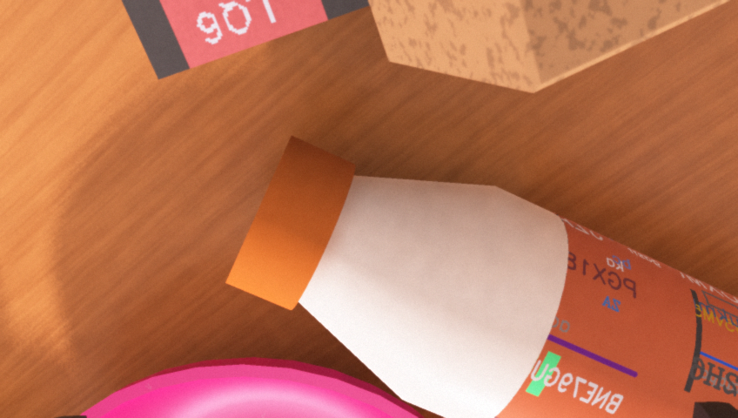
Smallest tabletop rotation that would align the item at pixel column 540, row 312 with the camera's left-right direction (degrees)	25°
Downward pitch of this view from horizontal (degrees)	66°
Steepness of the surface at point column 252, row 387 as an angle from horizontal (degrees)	20°
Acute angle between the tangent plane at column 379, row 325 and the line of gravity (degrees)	69°
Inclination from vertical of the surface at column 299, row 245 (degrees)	76°
